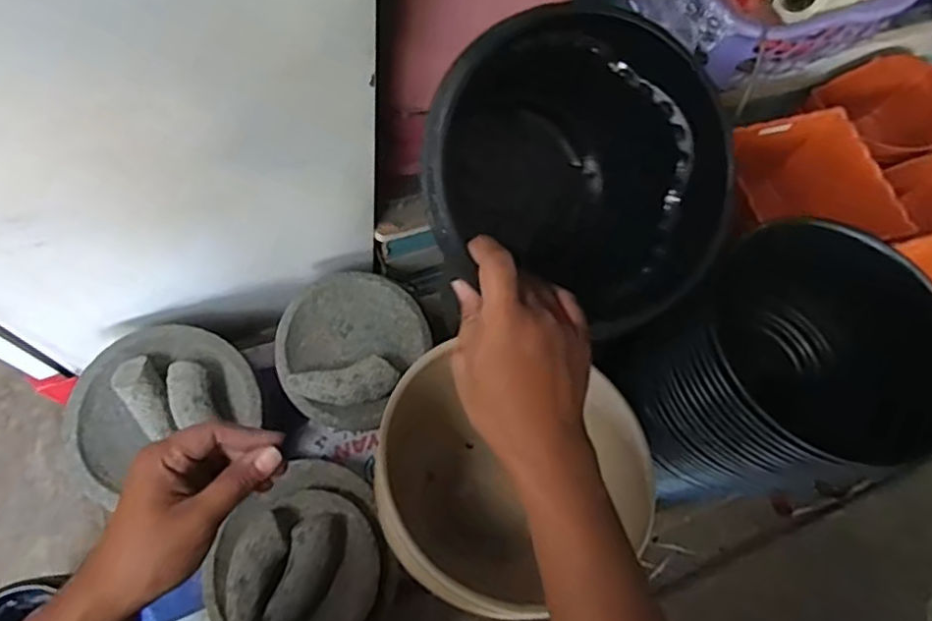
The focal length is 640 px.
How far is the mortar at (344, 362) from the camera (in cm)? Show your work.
Endpoints: (391, 280), (301, 414)
Real size ~ 22.2 cm
Size in pixels = sqrt((391 - 301)**2 + (414 - 280)**2) = 161 px
Distance = focal length * real size / size in pixels = 640 * 22.2 / 161 = 88.2 cm
